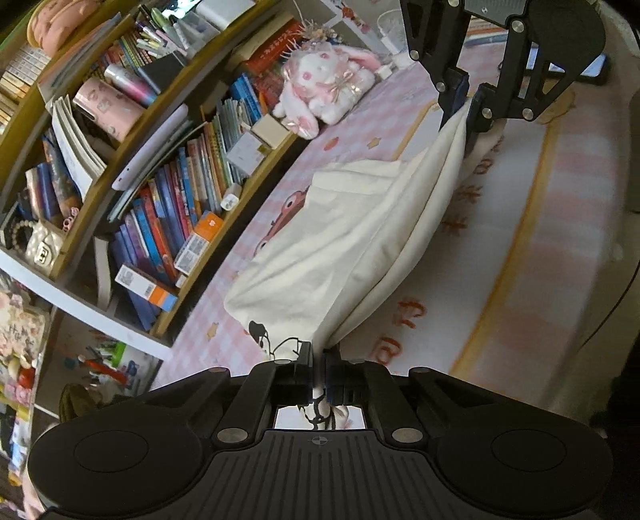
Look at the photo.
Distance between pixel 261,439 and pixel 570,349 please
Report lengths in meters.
0.174 meters
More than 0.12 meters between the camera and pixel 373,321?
yes
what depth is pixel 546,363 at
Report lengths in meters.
0.135 meters
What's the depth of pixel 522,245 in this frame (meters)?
0.182 meters
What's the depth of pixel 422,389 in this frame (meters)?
0.081 meters
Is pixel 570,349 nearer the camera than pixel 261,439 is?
no
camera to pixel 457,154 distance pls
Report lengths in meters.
0.137 meters
